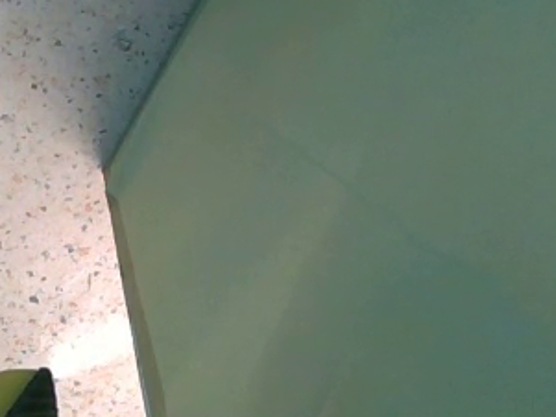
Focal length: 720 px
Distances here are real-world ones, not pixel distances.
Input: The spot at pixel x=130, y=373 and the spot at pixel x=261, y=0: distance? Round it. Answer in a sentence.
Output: Going straight from the spot at pixel x=130, y=373 to the spot at pixel x=261, y=0 covers 19cm.
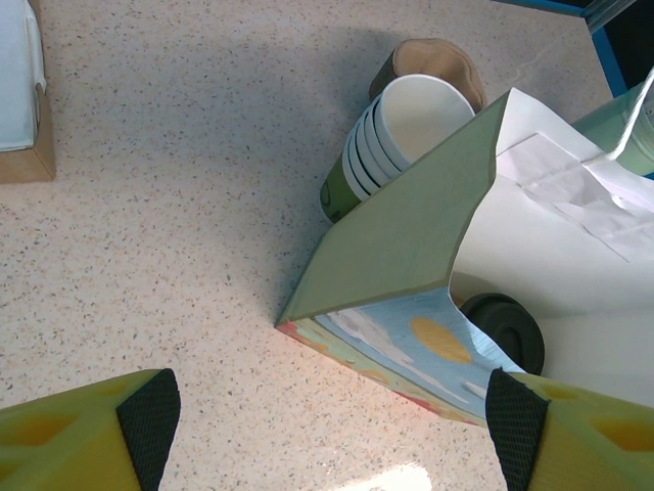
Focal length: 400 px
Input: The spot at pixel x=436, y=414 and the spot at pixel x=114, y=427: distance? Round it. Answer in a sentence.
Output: Going straight from the spot at pixel x=436, y=414 to the spot at pixel x=114, y=427 covers 41cm.
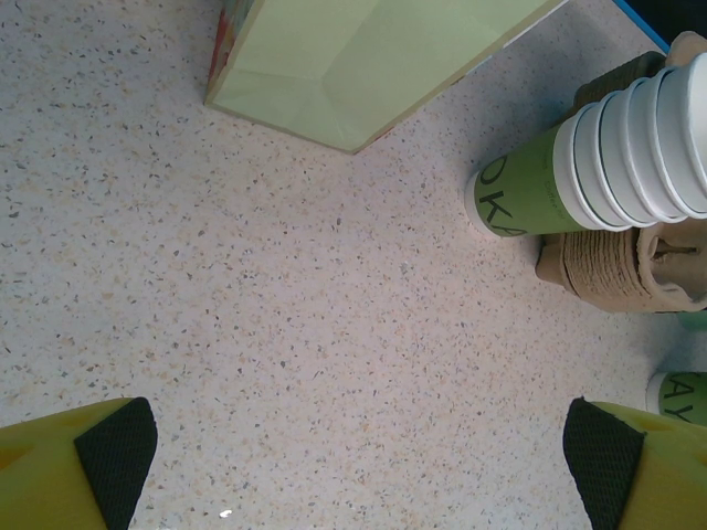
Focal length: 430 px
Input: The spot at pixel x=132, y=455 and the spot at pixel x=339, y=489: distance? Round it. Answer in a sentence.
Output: Going straight from the spot at pixel x=132, y=455 to the spot at pixel x=339, y=489 covers 23cm.
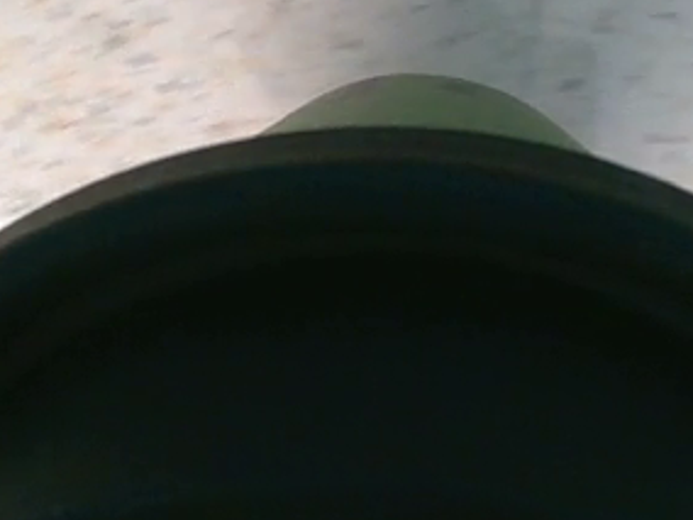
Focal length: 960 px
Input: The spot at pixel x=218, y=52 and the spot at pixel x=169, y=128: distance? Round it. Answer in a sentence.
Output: Going straight from the spot at pixel x=218, y=52 to the spot at pixel x=169, y=128 covers 2cm.
